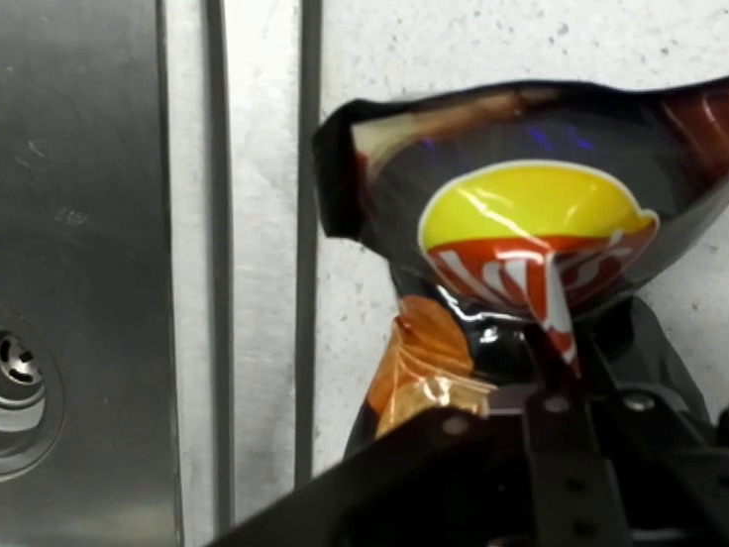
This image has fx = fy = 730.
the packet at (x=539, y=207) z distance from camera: 5.3 in
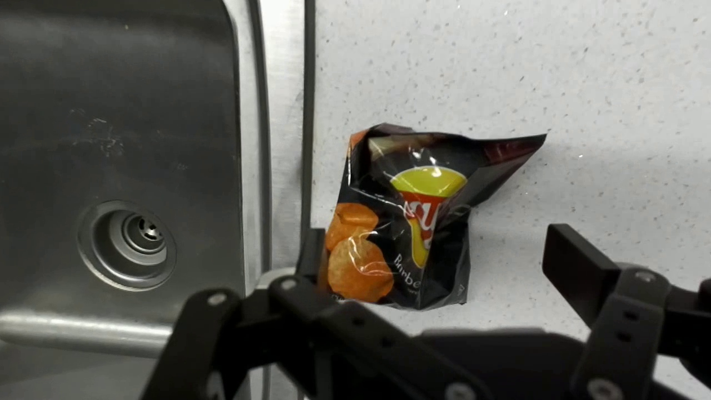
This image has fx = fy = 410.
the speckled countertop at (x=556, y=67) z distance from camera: 10.2 in
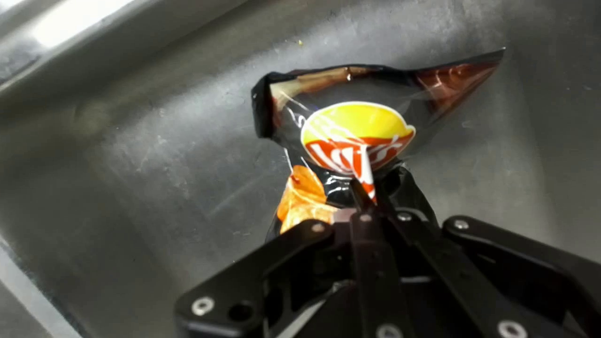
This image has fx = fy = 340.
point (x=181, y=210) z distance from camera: 13.1 in
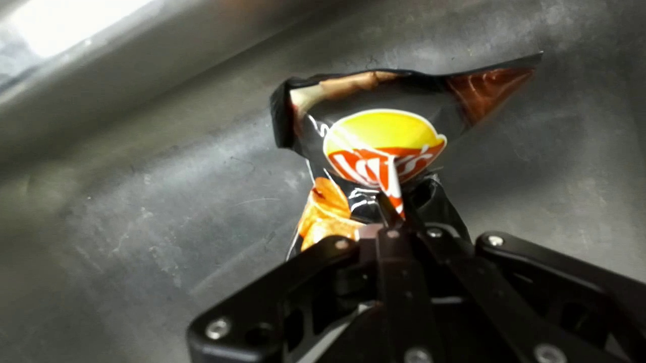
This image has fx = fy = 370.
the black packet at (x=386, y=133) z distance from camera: 5.6 in
